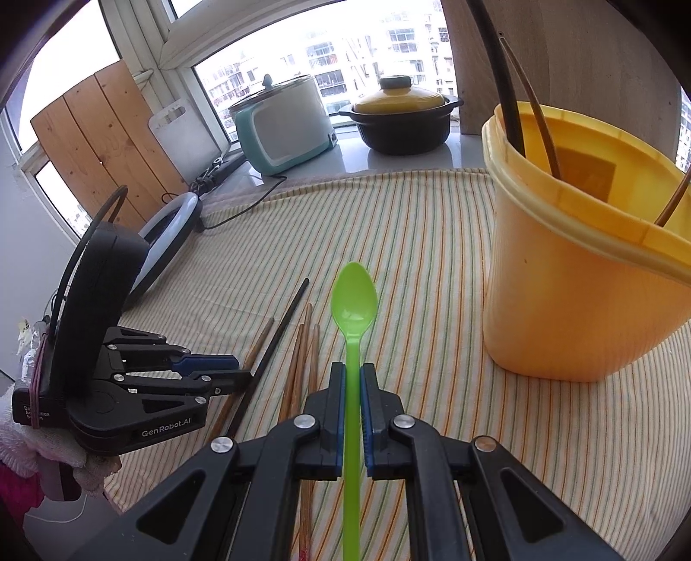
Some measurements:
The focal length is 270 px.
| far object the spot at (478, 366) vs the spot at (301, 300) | spot at (301, 300) |
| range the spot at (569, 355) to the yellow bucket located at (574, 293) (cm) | 6 |
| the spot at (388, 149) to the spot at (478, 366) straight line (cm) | 33 |
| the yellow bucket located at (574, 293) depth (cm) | 7 |
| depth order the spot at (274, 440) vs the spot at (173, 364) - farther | spot at (173, 364) |
